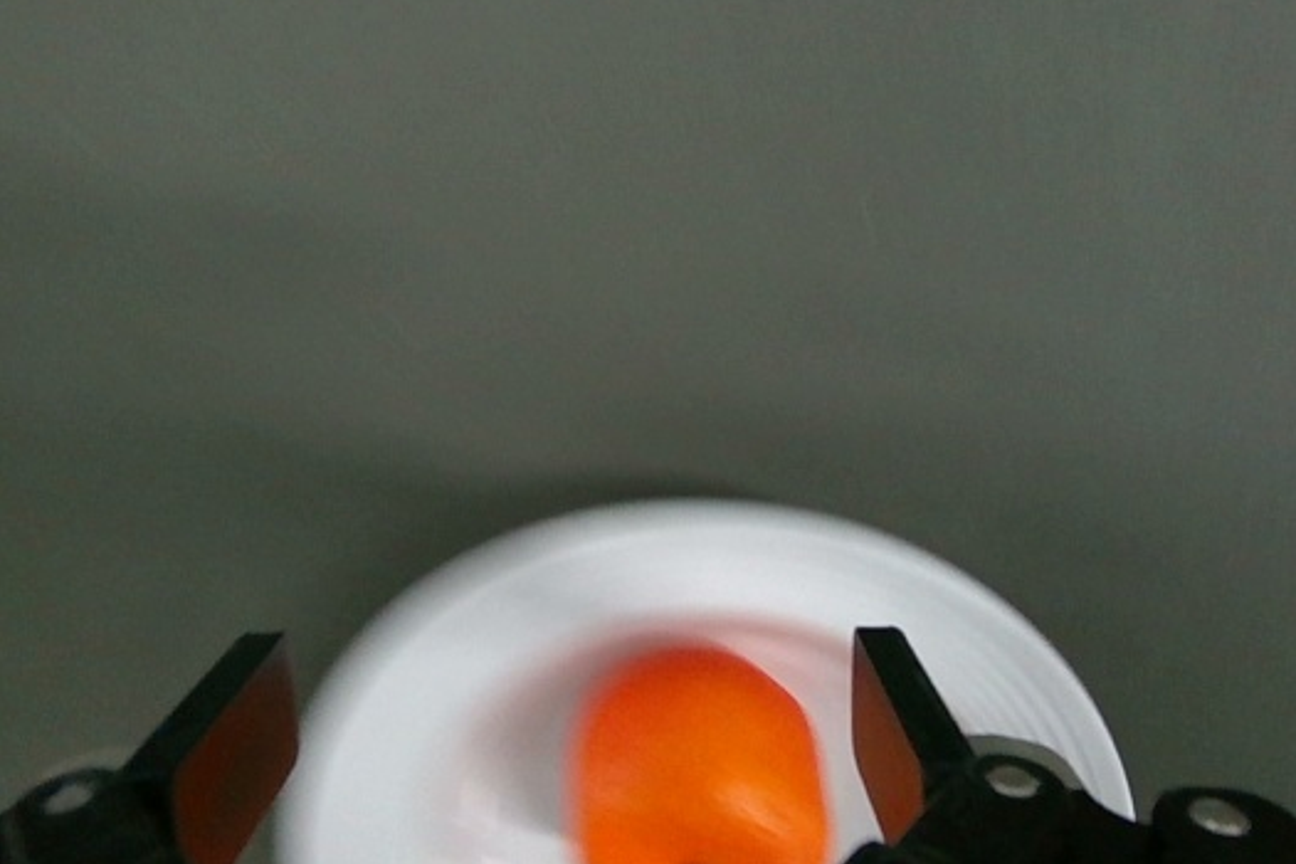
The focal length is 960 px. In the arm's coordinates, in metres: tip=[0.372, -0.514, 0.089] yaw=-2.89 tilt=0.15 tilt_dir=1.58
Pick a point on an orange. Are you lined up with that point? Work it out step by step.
Orange: at (697, 803)
Where the gripper would land: (603, 529)
Error right in the image ≈ 0.022 m
Error up in the image ≈ -0.054 m
Image right, in the arm's axes = (cos(yaw), sin(yaw)) = (cos(-2.89), sin(-2.89)) = (-0.969, -0.249)
Image up, in the arm's axes = (-sin(yaw), cos(yaw)) = (0.249, -0.969)
Move = error right · image right + error up · image up = 0.022 · (-0.969, -0.249) + (-0.054) · (0.249, -0.969) = (-0.035, 0.047) m
Goal = tip + move = (0.372, -0.514) + (-0.035, 0.047) = (0.337, -0.467) m
Length of the move = √((-0.035)² + 0.047²) = 0.059 m
Lined up (within 0.02 m)? 0.059 ≥ 0.02, so no
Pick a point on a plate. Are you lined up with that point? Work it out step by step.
Plate: at (418, 803)
Where the gripper would land: (603, 529)
Error right in the image ≈ -0.052 m
Error up in the image ≈ -0.084 m
Image right, in the arm's axes = (cos(yaw), sin(yaw)) = (cos(-2.89), sin(-2.89)) = (-0.969, -0.249)
Image up, in the arm's axes = (-sin(yaw), cos(yaw)) = (0.249, -0.969)
Move = error right · image right + error up · image up = -0.052 · (-0.969, -0.249) + (-0.084) · (0.249, -0.969) = (0.029, 0.094) m
Goal = tip + move = (0.372, -0.514) + (0.029, 0.094) = (0.401, -0.420) m
Length of the move = √(0.029² + 0.094²) = 0.098 m
Lined up (within 0.02 m)? 0.098 ≥ 0.02, so no
